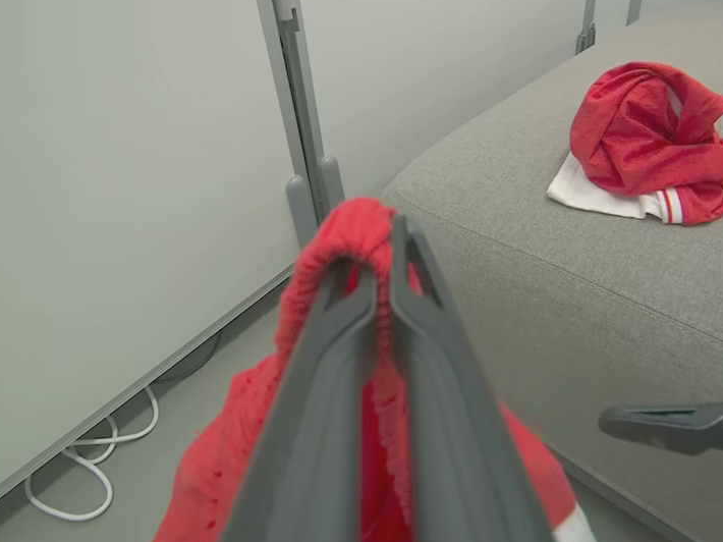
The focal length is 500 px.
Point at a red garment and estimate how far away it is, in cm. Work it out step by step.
Location: (651, 149)
Edge pixels: (642, 194), (706, 86)
Apparent size = sqrt((706 - 642)**2 + (194 - 86)**2) = 126 px
True size ~ 11.0 cm
Distance = focal length * true size / apparent size = 500 * 11.0 / 126 = 43.7 cm
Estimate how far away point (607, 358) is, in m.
0.432
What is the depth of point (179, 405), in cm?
76.9
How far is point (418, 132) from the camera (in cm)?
106.8
